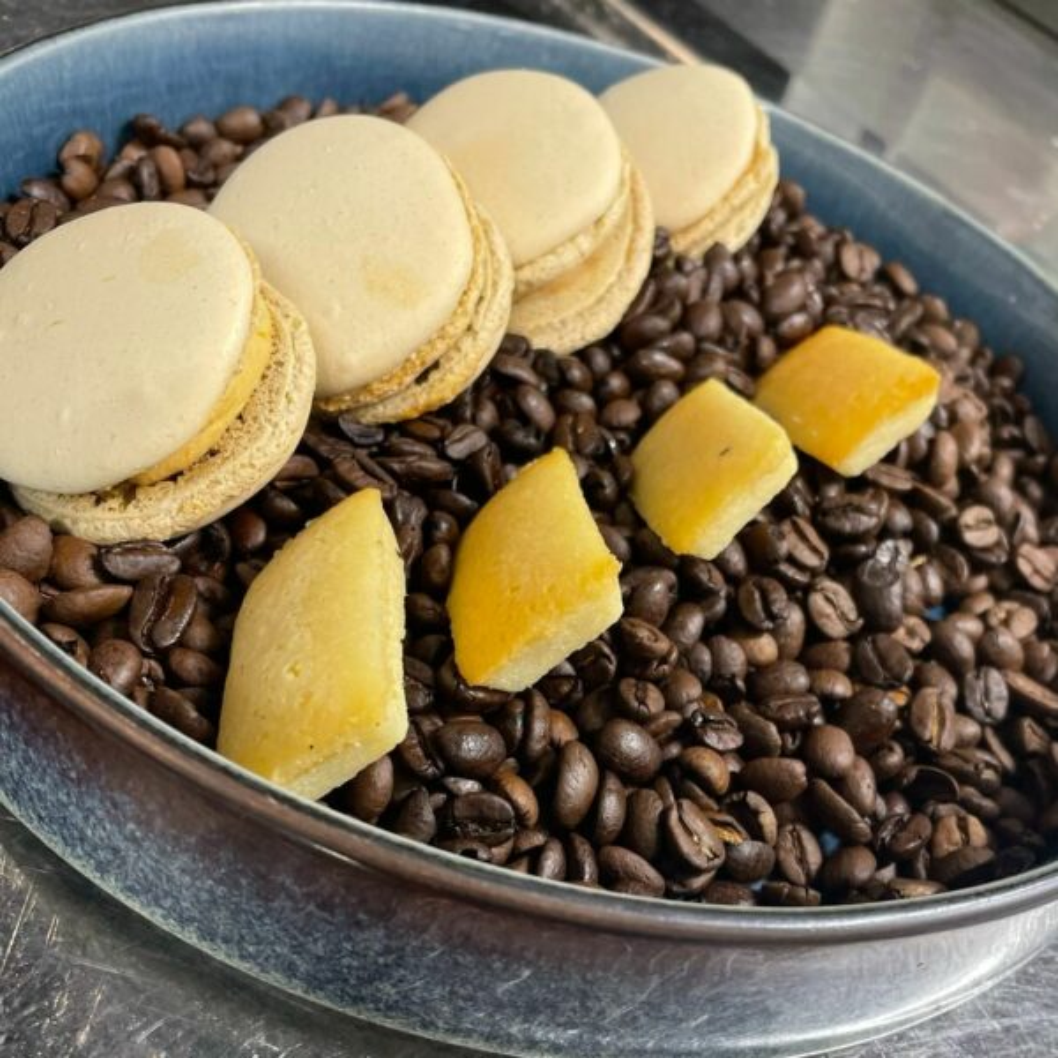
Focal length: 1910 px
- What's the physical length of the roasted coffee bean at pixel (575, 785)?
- About 0.4 inches.
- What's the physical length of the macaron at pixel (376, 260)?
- About 1.7 inches.
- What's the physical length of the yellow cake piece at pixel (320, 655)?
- About 1.5 inches.
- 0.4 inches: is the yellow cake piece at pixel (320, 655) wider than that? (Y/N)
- Y.
